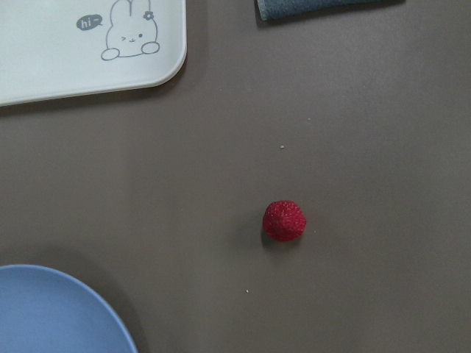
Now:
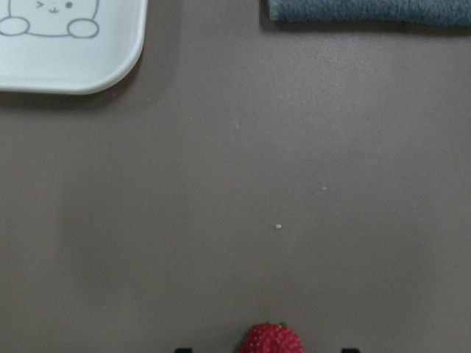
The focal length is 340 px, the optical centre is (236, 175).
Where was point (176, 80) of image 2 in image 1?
[209, 69]
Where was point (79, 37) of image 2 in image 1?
[149, 53]
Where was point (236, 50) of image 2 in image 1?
[244, 43]
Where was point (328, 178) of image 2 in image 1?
[312, 113]
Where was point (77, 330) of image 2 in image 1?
[167, 225]
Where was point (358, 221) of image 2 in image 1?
[334, 137]
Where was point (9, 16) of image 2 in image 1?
[107, 48]
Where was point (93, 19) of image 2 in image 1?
[155, 41]
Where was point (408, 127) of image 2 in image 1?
[363, 72]
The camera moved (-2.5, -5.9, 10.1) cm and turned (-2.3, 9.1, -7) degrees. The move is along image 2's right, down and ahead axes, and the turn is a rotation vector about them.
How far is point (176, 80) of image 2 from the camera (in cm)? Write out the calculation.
Same point in image 1: (209, 69)
Lens distortion: small
Corrected for the turn = (209, 69) rotated by (2.3, -9.1, 7) degrees = (168, 45)
Shift in y = 45 − 80 = -35 px
Pixels from centre = 45 − 175 = -130 px
Depth = (focal length × move down − pixels from centre × move ahead) ÷ shift = (340 × (-5.9) − (-130) × 10.1) ÷ (-35) = (-2006 − (-1313)) ÷ (-35) = -693 ÷ (-35) = 19.8 cm
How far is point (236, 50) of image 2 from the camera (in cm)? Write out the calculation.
Same point in image 1: (244, 43)
Lens distortion: small
Corrected for the turn = (244, 43) rotated by (2.3, -9.1, 7) degrees = (207, 25)
Shift in x = 207 − 236 = -29 px
Pixels from centre = 207 − 236 = -29 px
Depth = (focal length × move right − pixels from centre × move ahead) ÷ shift = (340 × (-2.5) − (-29) × 10.1) ÷ (-29) = (-850 − (-292.9)) ÷ (-29) = -557.1 ÷ (-29) = 19.2 cm
